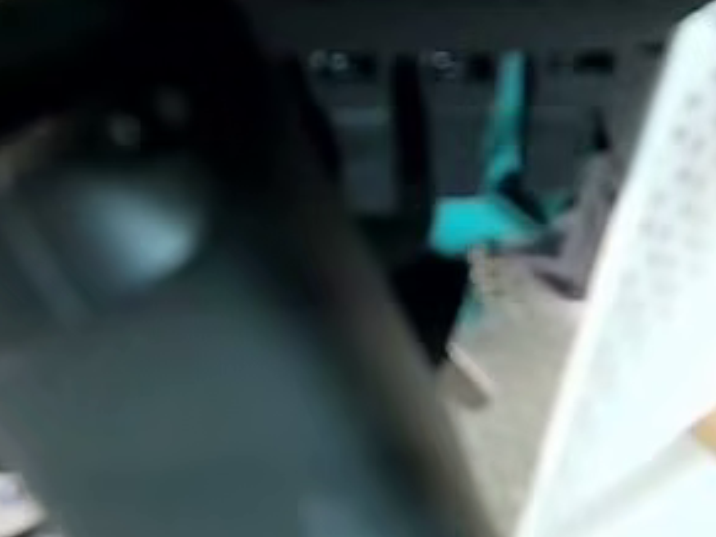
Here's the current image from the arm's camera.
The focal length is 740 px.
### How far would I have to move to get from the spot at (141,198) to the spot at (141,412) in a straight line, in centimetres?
2.0 centimetres

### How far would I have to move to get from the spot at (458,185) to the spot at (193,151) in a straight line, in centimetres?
5.0 centimetres

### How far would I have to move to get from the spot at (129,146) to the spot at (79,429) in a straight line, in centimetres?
2.6 centimetres

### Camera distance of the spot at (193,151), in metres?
0.067 metres

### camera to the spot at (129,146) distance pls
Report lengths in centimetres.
6.4 centimetres

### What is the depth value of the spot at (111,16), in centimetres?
6.2 centimetres

